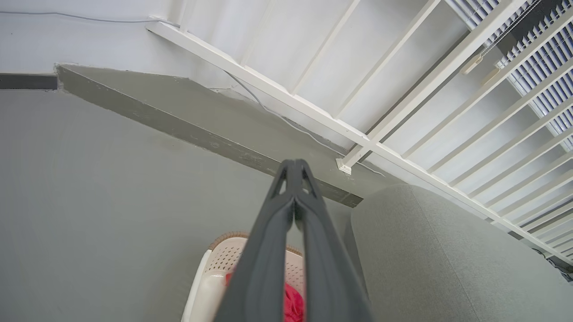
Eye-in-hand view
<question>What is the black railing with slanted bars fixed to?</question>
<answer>The railing is white, not black.</answer>
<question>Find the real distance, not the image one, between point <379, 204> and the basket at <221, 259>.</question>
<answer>~45.1 cm</answer>
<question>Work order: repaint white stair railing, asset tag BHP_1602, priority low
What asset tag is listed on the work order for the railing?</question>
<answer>BHP_1602</answer>
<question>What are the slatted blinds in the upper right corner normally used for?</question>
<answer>They are used to control light and give privacy at a window.</answer>
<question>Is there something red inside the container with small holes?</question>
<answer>Yes, some red material is visible inside it.</answer>
